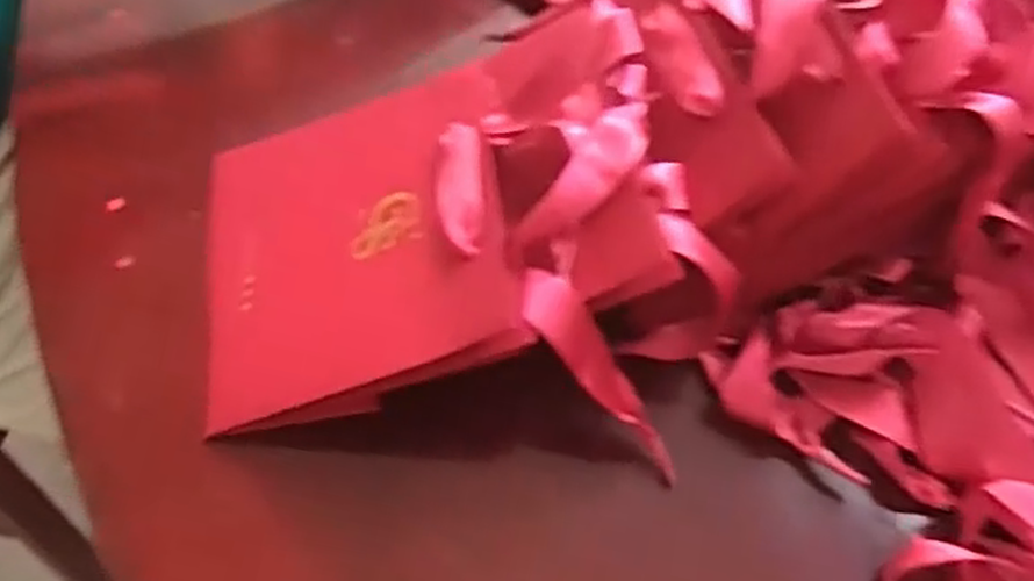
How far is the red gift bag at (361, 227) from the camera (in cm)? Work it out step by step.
Edges: (480, 65), (206, 434)
Actual span ≈ 19.2 cm
Span in pixels = sqrt((480 - 206)^2 + (434 - 65)^2) = 460 px
Focal length ≈ 920 px
Depth = focal length * actual span / span in pixels = 920 * 19.2 / 460 = 38.4 cm
